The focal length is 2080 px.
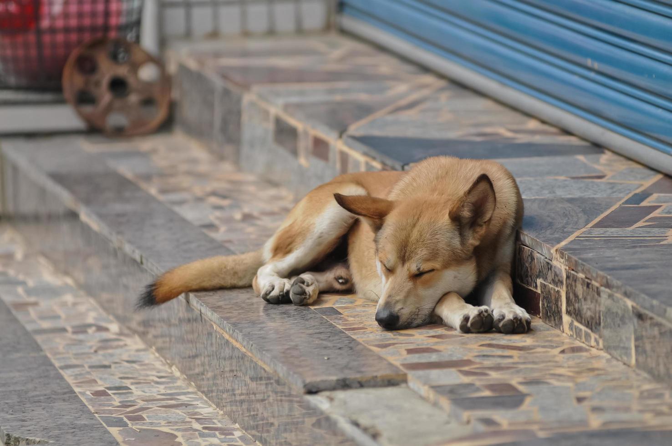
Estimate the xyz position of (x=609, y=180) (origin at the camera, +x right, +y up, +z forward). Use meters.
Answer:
(1.35, 0.21, 10.32)

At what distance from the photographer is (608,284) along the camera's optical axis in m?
7.70

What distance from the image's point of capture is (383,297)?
809 centimetres

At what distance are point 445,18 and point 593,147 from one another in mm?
3471

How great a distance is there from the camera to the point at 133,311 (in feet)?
37.4

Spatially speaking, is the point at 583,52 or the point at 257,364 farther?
the point at 583,52

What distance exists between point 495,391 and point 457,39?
777 centimetres

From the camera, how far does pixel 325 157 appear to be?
12.4 m

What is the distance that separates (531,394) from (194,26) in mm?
10727

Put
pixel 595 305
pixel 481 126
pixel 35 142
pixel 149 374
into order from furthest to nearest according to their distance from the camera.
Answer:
pixel 35 142 > pixel 481 126 > pixel 149 374 > pixel 595 305

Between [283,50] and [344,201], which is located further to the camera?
[283,50]

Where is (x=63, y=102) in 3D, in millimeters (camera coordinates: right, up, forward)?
(-2154, 956, 16469)

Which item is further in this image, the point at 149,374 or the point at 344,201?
the point at 149,374

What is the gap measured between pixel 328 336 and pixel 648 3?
3.39m

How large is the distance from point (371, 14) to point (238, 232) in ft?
19.0

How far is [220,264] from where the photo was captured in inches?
378

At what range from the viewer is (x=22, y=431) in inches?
336

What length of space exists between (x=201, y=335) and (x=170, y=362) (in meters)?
1.07

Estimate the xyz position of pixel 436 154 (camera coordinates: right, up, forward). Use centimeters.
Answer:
(54, 36, 1111)

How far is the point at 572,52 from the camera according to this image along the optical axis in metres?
12.2

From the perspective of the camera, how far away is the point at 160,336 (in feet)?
35.1

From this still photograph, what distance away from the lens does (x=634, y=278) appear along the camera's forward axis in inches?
300

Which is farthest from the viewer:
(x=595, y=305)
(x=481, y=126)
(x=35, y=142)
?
(x=35, y=142)
